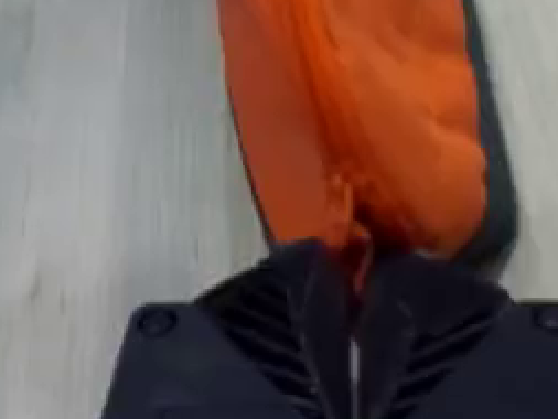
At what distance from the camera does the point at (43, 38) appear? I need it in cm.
approximately 35.9 cm
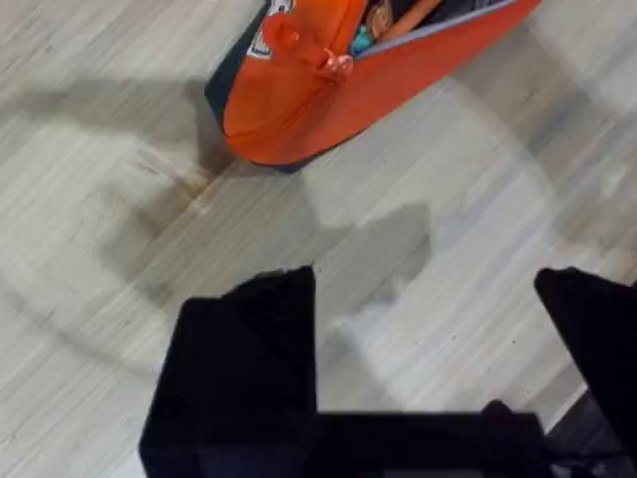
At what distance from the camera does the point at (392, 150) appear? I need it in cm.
approximately 34.6 cm
